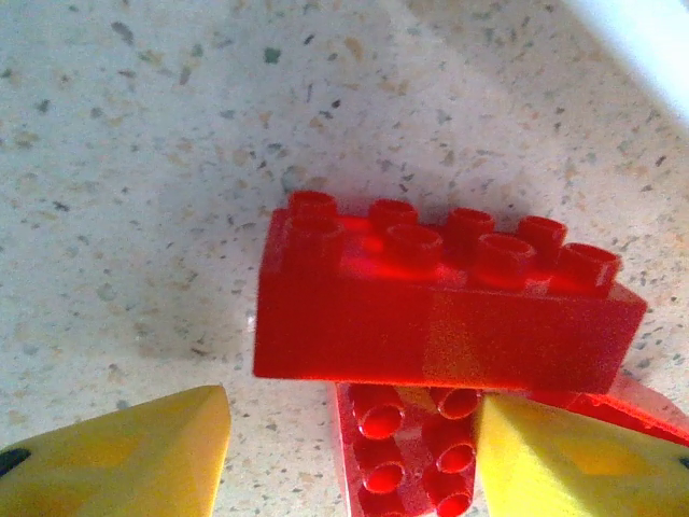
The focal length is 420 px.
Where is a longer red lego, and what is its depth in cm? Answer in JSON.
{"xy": [381, 298], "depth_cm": 6.5}
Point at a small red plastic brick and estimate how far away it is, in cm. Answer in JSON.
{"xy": [415, 471], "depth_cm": 9.8}
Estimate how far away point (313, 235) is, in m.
0.063
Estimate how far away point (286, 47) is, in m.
0.075
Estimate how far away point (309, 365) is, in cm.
6.7
